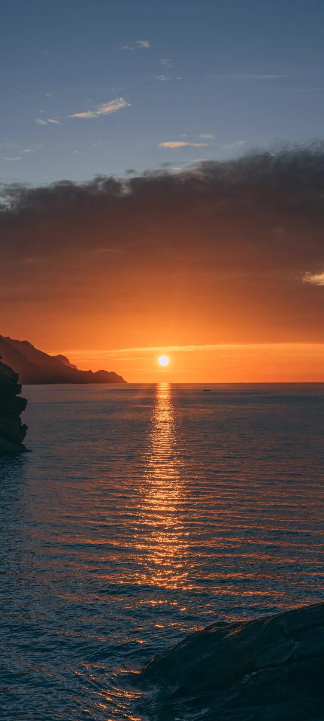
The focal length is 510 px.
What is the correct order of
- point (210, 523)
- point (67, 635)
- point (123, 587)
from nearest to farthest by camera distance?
point (67, 635), point (123, 587), point (210, 523)

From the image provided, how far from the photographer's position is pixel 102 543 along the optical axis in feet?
97.8

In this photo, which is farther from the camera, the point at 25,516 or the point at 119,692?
the point at 25,516

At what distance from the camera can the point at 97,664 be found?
1683 cm

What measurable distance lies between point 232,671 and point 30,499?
31493 mm

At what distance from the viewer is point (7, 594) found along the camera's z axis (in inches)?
882

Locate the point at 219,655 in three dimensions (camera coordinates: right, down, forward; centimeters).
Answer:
(166, 853, 1470)

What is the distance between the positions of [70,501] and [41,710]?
27.2 m

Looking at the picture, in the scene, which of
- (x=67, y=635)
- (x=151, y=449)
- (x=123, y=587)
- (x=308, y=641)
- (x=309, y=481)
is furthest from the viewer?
(x=151, y=449)

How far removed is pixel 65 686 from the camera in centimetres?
1551

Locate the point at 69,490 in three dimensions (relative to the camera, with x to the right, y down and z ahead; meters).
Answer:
(-8.40, 11.74, 45.91)

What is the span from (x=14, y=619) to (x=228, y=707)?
10.3 m

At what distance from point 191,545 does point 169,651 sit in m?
13.6

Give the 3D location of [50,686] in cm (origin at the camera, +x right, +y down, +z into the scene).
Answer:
(-342, 998, 1552)

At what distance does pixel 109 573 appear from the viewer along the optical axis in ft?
81.8

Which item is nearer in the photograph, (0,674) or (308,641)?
(308,641)

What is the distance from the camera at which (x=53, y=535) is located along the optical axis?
103 feet

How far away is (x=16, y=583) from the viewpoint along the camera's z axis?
2367 cm

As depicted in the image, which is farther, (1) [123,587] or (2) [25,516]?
(2) [25,516]

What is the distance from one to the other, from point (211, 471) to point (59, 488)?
56.5ft

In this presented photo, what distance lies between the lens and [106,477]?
172ft

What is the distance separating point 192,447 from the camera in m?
78.4

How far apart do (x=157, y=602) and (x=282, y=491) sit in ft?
82.8
